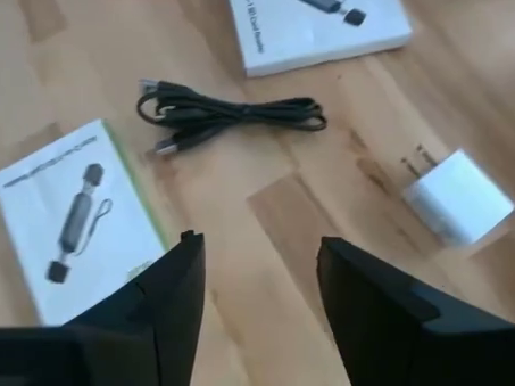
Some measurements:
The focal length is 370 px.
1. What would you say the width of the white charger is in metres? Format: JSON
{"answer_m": 0.041}
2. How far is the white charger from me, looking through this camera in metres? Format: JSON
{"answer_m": 0.203}
